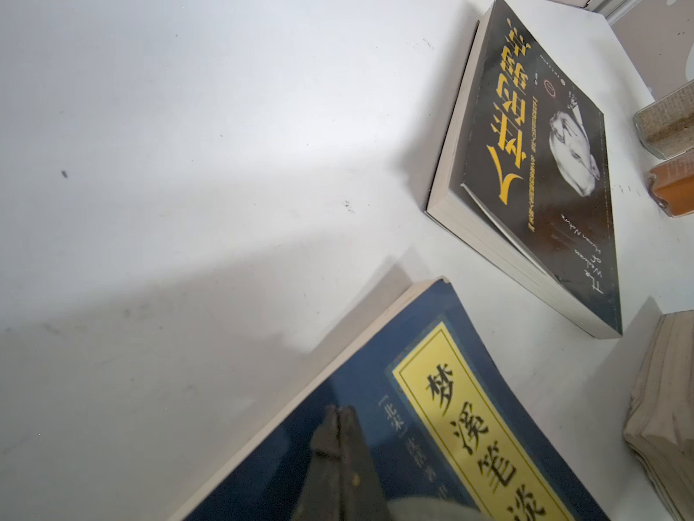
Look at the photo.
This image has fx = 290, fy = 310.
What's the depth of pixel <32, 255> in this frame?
8.2 centimeters
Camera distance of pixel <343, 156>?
14.2 centimeters
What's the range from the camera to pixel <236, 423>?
9.3 centimeters
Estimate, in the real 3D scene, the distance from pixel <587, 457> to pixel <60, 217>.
25.5 centimeters
